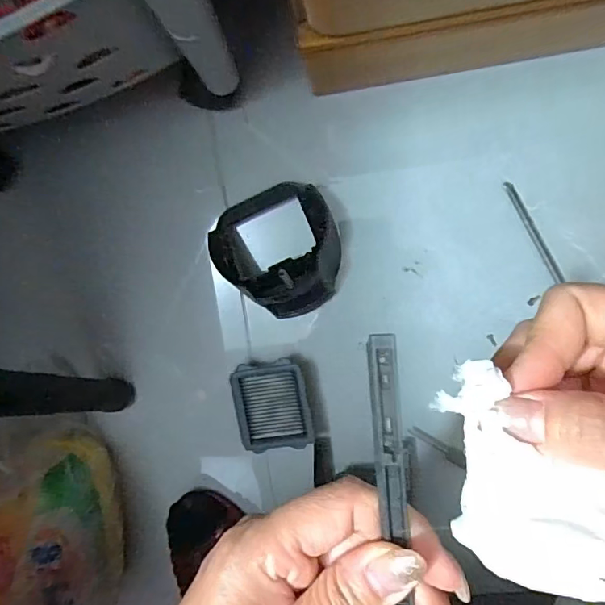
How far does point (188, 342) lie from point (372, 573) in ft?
1.88

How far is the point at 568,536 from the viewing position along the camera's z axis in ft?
0.45

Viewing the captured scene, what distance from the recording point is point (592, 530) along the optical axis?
134 millimetres

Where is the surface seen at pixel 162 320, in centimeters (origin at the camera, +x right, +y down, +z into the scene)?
(-19.4, 2.5, 66.9)

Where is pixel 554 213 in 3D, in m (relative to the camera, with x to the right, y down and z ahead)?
(0.230, -0.081, 0.433)

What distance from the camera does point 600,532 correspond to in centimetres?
13.3

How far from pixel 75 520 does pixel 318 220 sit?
1.093 ft

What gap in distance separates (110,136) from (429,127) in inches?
14.48

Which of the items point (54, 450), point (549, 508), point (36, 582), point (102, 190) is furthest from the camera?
point (102, 190)

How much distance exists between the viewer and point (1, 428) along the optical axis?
0.39 meters

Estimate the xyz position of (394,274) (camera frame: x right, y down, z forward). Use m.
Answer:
(0.088, -0.026, 0.456)

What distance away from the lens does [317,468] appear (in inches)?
18.37

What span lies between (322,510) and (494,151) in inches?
14.65

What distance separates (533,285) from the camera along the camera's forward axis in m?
0.43

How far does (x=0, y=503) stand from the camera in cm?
34.4

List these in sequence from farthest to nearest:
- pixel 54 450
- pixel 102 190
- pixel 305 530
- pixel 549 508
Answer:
pixel 102 190 > pixel 54 450 > pixel 305 530 > pixel 549 508

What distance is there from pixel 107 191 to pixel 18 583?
1.343 feet

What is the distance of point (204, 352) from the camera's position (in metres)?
0.71

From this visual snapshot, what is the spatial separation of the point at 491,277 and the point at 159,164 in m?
0.44

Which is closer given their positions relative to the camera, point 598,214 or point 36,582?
point 36,582

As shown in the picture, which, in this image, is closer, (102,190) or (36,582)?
(36,582)

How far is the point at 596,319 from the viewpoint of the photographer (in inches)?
6.16

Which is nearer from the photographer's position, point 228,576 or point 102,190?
point 228,576
